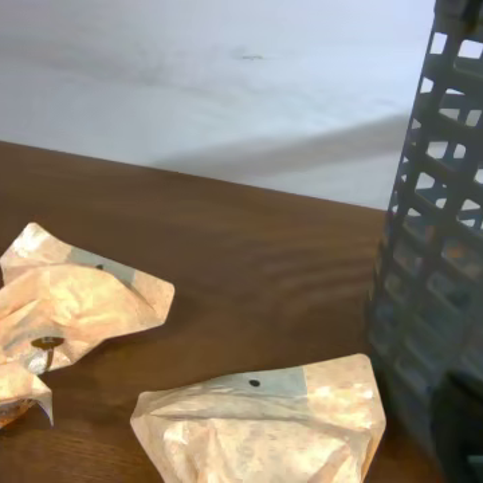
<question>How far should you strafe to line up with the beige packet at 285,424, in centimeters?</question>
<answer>3.4 cm to the right</answer>
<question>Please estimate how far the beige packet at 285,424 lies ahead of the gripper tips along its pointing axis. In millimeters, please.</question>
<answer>94 mm</answer>
